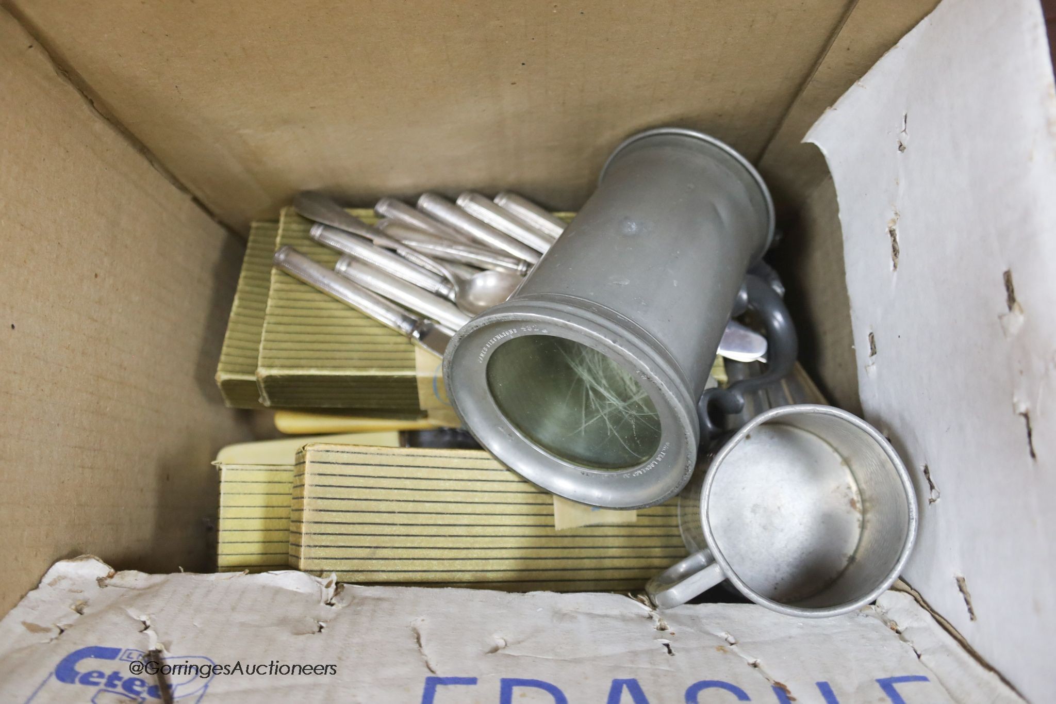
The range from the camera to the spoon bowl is 46.5 cm.
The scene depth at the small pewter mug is 40.1 cm.
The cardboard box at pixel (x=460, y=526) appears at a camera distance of 40.0 cm.
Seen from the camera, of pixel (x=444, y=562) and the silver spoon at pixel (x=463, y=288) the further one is the silver spoon at pixel (x=463, y=288).
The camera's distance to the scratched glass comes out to 41.4 cm.
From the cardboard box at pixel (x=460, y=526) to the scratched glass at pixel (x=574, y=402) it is 7.6 cm.
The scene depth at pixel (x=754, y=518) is 39.6 cm.
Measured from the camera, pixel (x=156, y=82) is 40.9 cm away.
